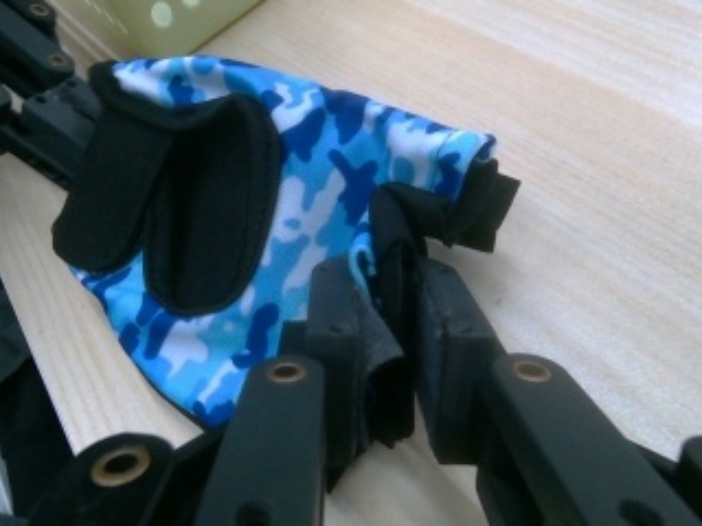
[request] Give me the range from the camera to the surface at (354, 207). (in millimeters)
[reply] 103mm
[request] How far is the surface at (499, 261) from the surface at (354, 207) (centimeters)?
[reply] 5cm
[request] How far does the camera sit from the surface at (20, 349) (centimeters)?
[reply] 28cm
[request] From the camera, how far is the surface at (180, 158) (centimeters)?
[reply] 11cm
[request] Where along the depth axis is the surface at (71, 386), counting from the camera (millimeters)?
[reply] 143mm
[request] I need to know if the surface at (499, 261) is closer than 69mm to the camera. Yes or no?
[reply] no
